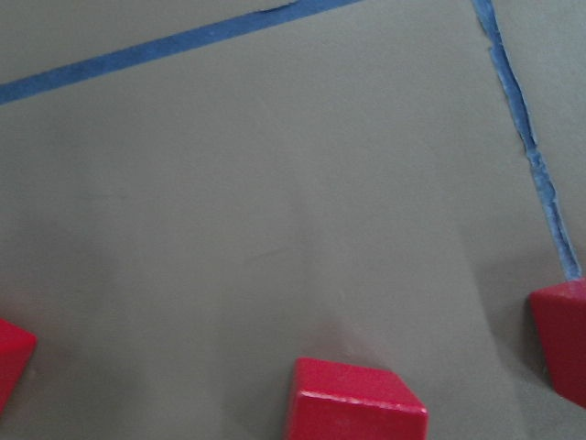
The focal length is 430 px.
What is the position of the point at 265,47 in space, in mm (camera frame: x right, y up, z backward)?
(-14, 88, -215)

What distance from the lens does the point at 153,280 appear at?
0.205 meters

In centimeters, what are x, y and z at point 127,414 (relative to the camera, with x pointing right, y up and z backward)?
(-7.8, -9.0, -20.0)

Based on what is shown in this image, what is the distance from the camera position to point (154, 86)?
0.213 meters

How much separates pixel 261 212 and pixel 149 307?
0.231 ft

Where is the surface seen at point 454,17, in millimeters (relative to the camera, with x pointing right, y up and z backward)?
(82, 104, -216)

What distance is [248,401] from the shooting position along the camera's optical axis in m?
0.201

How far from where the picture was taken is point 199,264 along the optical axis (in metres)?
0.206

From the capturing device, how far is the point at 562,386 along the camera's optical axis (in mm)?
192

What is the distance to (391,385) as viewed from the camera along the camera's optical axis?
0.178 m

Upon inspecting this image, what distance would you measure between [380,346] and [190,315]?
92mm

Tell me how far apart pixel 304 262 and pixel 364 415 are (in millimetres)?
76

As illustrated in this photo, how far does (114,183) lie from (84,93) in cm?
4.9

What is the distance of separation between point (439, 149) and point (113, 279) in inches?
6.74

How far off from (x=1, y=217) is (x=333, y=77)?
0.583ft

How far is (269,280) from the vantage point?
206 millimetres

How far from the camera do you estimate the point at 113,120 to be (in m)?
0.211

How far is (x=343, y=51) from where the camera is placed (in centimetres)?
21.5
